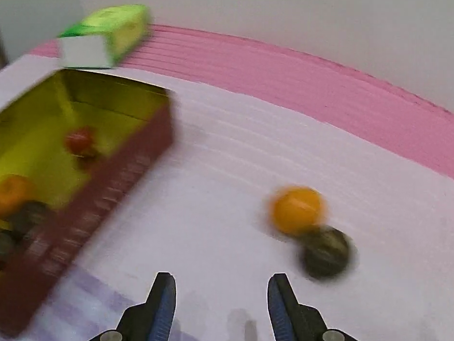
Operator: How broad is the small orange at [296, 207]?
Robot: About 3.7 cm, judging by the image.
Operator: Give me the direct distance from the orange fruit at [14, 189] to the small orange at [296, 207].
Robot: Somewhere around 21.9 cm.
